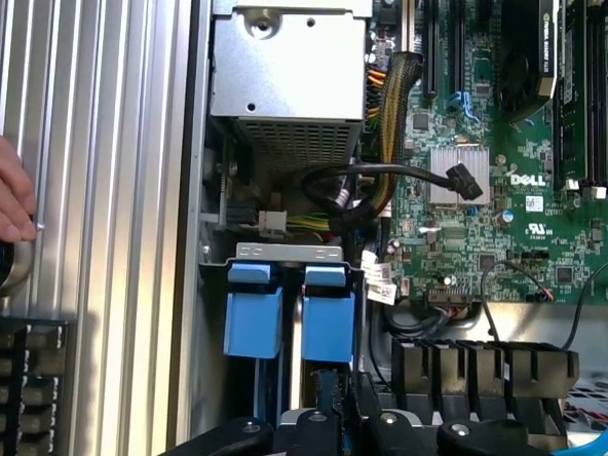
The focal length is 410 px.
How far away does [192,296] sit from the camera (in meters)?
0.156

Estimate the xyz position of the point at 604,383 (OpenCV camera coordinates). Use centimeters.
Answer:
(23.3, 12.1, 30.4)

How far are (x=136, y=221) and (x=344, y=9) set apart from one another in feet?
0.812

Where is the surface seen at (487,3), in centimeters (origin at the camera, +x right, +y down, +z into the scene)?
(14.4, -17.6, 31.3)

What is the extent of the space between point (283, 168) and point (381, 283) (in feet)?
0.304

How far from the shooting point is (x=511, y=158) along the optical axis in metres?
0.308

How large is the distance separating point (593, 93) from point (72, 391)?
471 mm

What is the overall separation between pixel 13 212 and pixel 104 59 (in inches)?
5.84

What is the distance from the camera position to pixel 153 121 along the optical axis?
346 mm

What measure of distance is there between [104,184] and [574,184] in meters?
0.368

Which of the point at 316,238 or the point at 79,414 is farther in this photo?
the point at 79,414

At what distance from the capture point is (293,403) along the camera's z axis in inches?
6.79

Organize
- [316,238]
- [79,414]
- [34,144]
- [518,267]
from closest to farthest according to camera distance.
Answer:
[316,238], [518,267], [79,414], [34,144]

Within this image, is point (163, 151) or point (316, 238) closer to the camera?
point (316, 238)

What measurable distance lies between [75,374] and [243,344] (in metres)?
0.235

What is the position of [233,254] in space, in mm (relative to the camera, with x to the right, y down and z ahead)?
(-34, 13, 198)

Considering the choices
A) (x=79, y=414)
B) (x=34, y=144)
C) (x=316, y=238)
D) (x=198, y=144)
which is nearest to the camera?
(x=198, y=144)

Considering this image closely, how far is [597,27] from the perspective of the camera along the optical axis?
30.5cm

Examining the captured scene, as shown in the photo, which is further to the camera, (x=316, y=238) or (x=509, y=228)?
(x=509, y=228)

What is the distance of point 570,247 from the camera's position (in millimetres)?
301

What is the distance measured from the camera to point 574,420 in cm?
23.2

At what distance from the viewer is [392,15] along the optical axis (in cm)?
31.5

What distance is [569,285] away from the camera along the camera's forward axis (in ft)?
0.983
